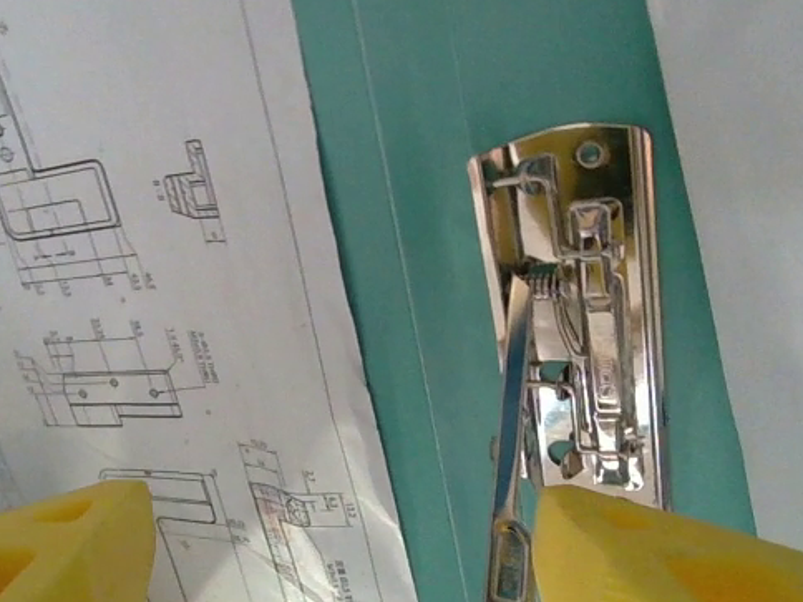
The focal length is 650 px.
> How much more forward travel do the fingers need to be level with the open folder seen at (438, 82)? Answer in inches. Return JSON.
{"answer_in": 3.1}
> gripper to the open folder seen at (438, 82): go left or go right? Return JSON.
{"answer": "right"}
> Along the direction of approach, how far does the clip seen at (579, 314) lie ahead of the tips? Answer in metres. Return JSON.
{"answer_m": 0.050}
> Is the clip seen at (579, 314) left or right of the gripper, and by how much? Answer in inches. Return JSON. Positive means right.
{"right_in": 1.9}
